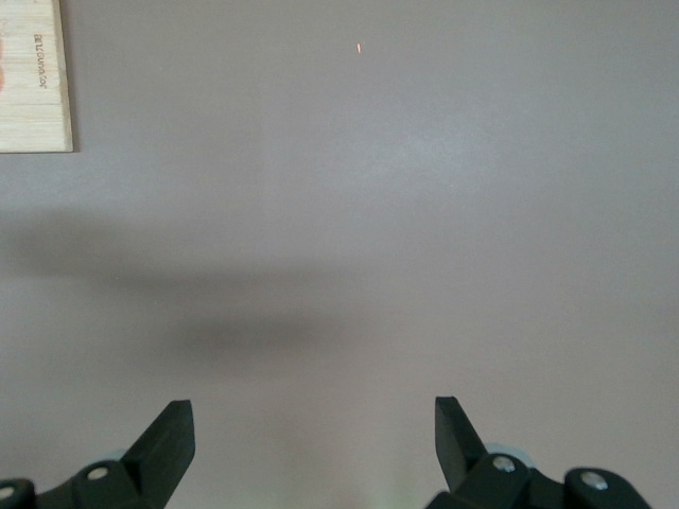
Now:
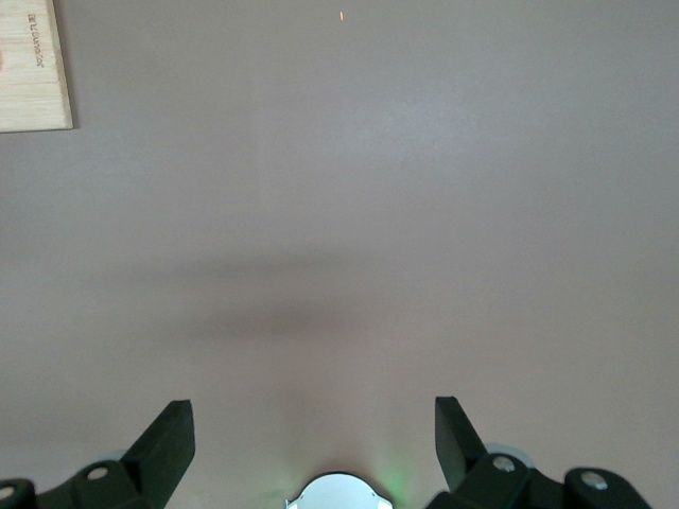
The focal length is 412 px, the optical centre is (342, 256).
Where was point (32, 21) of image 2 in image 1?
[38, 42]
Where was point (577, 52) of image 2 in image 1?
[601, 94]
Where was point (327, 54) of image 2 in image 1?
[342, 86]
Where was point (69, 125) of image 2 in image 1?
[69, 148]
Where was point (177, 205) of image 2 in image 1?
[178, 235]
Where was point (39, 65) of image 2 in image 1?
[42, 86]
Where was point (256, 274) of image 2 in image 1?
[257, 310]
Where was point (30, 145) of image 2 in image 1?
[26, 167]
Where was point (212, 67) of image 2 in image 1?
[222, 94]
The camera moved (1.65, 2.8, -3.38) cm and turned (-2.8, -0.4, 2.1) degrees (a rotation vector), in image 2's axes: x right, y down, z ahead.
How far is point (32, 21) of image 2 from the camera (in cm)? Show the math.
Same point in image 1: (38, 42)
Lens distortion: small
Without the rotation = (38, 42) rotated by (2.8, 0.4, -2.1) degrees = (26, 29)
Disparity in y = 29 - 21 = 8 px, too small to triangulate
Depth ~ 58.8 cm
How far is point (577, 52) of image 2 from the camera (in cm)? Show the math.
Same point in image 1: (601, 94)
Lens distortion: small
Without the rotation = (601, 94) rotated by (2.8, 0.4, -2.1) degrees = (604, 60)
Disparity in x = 604 - 577 = 27 px
Pixels from centre = 604 - 342 = 262 px
Depth = (focal length * move right - pixels from centre * move ahead) / disparity = (412 * 1.65 - 262 * (-3.38)) / 27 = (679.8 - (-885.56)) / 27 = 1565.36 / 27 = 58.0 cm
